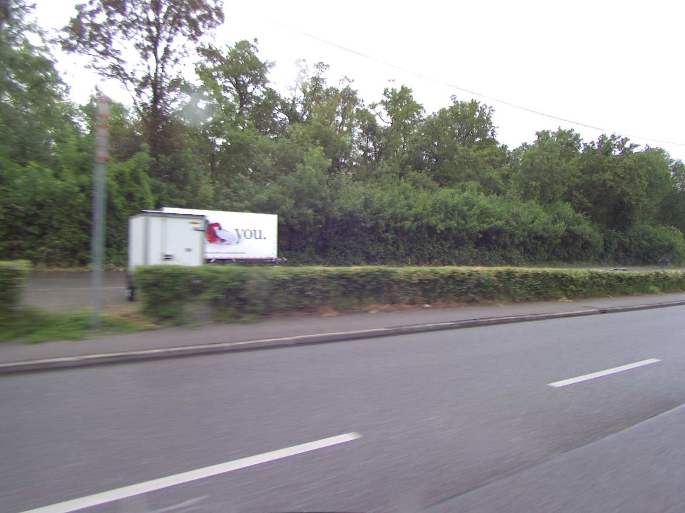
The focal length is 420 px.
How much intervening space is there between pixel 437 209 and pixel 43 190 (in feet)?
88.6

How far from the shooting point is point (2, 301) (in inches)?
235

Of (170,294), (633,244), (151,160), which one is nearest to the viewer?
(170,294)

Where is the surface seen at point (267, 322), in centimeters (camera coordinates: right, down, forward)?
(-137, 116, 758)

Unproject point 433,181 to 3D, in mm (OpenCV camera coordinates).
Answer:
(9947, -8024, 47327)

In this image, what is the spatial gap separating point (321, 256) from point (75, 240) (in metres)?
15.9

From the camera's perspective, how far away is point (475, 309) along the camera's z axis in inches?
410

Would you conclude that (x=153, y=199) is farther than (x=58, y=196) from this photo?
Yes

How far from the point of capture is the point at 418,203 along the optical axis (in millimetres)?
32407

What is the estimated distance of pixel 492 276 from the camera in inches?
481

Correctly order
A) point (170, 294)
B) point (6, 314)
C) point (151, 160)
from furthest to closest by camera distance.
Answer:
point (151, 160) → point (170, 294) → point (6, 314)

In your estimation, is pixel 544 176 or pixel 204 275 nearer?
pixel 204 275

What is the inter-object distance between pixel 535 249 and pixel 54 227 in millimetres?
43458

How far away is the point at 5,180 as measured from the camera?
15353 millimetres

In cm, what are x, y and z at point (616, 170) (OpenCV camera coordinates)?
(3427, -1034, 5493)

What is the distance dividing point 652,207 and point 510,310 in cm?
7544

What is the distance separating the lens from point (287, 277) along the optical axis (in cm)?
857

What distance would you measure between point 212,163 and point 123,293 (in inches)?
922

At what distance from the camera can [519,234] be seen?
4231cm

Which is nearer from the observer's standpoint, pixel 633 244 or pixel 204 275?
pixel 204 275

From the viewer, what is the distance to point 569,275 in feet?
49.0

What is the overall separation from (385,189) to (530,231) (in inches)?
661

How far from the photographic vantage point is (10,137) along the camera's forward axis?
16.1 m
